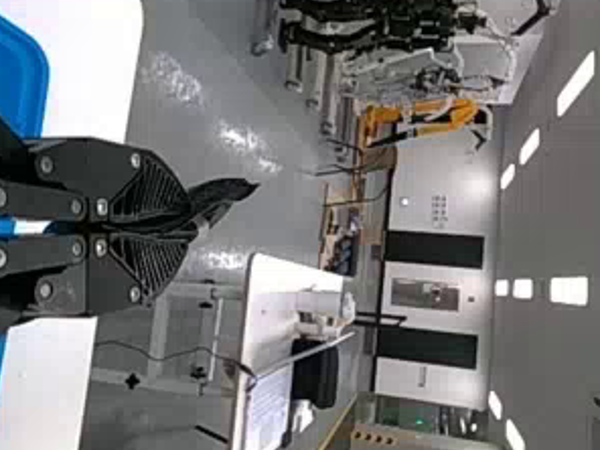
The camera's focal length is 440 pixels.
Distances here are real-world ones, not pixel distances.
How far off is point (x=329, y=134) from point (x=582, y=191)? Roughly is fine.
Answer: Approximately 268 cm
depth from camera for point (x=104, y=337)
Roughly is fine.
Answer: Approximately 169 cm
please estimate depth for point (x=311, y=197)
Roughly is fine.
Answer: Approximately 414 cm
